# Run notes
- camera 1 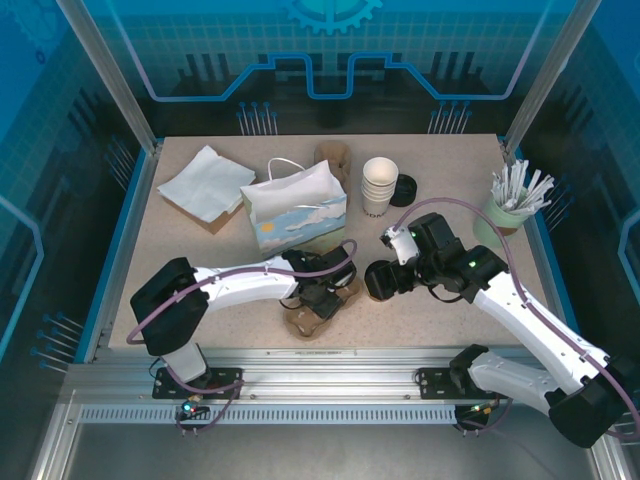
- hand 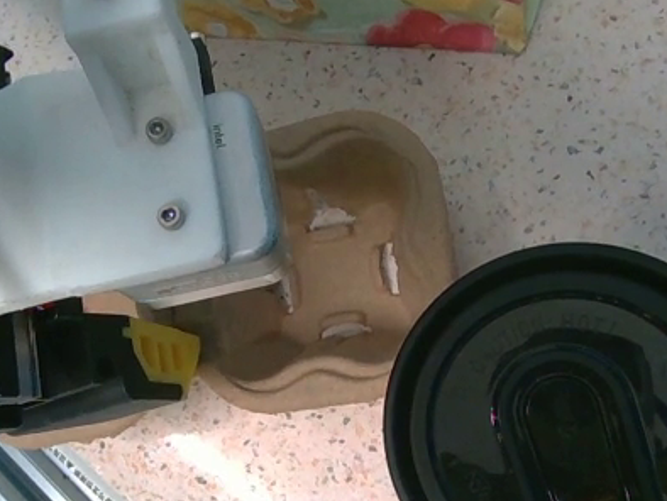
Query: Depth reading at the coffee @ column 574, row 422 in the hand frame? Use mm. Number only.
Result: 144
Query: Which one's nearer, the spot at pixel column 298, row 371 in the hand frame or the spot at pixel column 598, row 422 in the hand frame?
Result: spot at pixel column 598, row 422 in the hand frame
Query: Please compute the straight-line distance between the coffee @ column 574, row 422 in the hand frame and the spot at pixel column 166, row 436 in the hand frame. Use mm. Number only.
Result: 196
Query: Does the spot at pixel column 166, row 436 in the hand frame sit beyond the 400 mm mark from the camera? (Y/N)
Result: N
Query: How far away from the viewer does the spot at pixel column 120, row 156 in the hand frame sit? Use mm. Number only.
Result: 147
